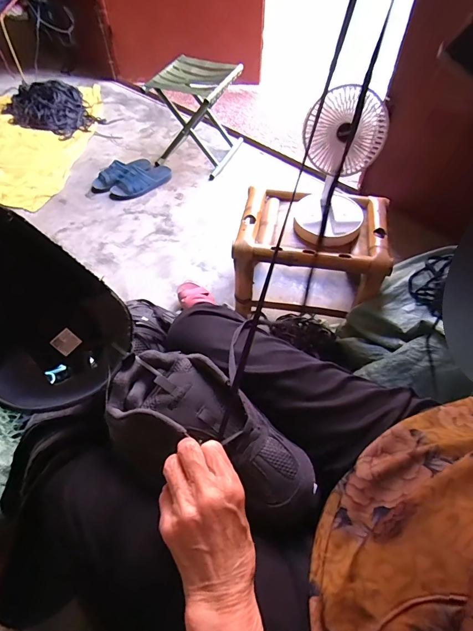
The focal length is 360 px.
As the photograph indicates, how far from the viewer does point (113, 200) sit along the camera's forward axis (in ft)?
4.378

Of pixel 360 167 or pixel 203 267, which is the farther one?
pixel 203 267

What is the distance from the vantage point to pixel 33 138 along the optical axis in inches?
63.43

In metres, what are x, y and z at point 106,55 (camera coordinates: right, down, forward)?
(-0.694, -1.390, 1.913)

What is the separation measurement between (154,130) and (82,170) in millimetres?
400

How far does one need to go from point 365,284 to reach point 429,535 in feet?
2.063

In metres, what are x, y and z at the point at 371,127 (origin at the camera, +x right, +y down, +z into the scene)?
(0.272, -0.378, 0.719)

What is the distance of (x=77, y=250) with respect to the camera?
4.113 ft

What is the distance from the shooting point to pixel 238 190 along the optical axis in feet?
4.690

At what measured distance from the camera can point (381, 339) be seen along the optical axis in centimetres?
82.1

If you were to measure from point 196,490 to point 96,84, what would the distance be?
224.6 centimetres

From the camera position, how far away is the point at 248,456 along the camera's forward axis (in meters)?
0.374

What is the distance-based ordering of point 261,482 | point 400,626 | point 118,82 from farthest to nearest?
point 118,82, point 261,482, point 400,626

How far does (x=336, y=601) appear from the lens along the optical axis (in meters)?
0.286

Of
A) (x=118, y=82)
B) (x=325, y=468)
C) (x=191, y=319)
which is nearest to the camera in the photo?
(x=325, y=468)

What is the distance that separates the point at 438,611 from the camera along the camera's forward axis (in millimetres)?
245

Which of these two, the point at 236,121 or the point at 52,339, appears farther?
the point at 236,121

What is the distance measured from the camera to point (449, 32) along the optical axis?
26.40 inches

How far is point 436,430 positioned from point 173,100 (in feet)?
6.228

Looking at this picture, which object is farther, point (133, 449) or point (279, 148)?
point (279, 148)

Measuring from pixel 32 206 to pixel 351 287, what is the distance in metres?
1.203

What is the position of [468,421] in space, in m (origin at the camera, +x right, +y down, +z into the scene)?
(0.252, 0.115, 0.389)

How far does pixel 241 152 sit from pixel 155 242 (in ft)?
2.050
